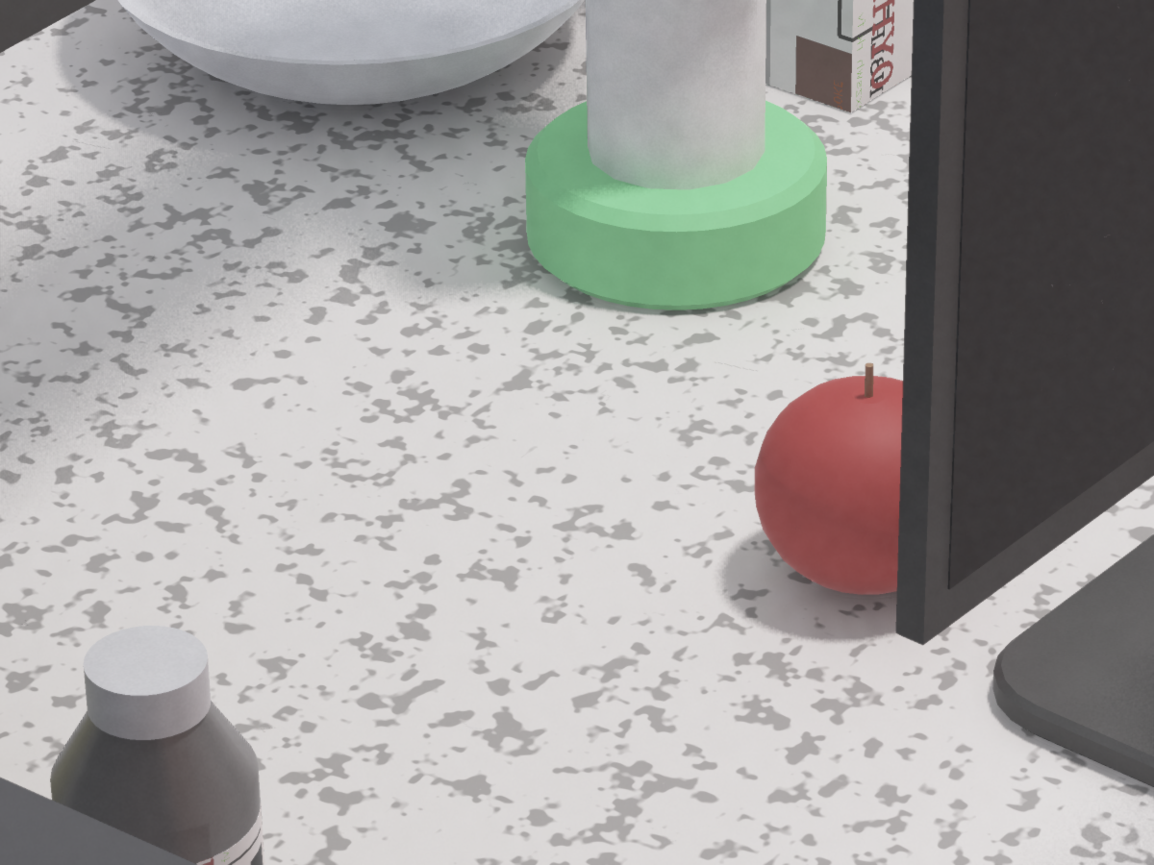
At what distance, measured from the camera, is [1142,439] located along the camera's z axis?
3.536 feet

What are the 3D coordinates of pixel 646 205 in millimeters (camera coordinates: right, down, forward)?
(22, -73, 1418)

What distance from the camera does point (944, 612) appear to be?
40.57 inches

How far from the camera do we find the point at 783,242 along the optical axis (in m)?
1.43

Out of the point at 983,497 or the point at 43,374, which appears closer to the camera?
the point at 983,497

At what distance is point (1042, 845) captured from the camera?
46.56 inches

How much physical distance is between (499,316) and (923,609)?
1.399 ft

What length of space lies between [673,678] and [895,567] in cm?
7.1

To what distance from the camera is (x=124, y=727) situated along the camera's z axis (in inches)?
41.87

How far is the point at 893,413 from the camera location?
126.0cm

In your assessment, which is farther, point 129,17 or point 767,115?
point 129,17

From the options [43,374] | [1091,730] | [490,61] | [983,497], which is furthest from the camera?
[490,61]

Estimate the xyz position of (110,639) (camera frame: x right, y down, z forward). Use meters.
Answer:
(-0.113, 0.050, 1.078)

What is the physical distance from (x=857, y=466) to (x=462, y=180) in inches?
11.79

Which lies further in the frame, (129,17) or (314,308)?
(129,17)

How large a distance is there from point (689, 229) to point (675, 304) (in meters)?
0.03

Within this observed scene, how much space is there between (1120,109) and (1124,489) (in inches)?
4.31

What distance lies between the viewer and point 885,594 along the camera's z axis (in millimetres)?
1287

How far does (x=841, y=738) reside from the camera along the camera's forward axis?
4.022 ft

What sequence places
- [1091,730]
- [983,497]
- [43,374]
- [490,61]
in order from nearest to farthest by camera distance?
[983,497]
[1091,730]
[43,374]
[490,61]

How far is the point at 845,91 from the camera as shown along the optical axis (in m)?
1.54

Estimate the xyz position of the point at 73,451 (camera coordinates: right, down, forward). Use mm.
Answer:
(-155, 6, 1362)

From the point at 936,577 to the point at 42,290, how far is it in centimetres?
50.4
